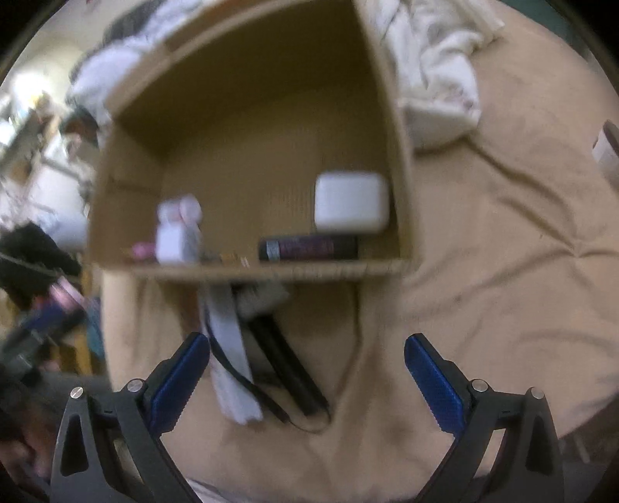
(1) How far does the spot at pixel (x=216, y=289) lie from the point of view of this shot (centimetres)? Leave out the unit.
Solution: 17.6
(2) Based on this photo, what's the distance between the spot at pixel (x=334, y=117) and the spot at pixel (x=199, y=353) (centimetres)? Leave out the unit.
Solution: 20.5
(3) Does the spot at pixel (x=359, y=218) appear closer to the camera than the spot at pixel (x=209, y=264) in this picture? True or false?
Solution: true
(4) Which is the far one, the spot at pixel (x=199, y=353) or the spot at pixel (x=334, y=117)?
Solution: spot at pixel (x=334, y=117)
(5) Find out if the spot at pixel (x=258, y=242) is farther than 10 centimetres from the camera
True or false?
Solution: true
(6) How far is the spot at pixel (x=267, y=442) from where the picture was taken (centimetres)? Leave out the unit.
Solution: 15.9
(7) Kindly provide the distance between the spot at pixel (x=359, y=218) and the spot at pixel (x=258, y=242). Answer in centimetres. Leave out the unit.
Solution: 9.0
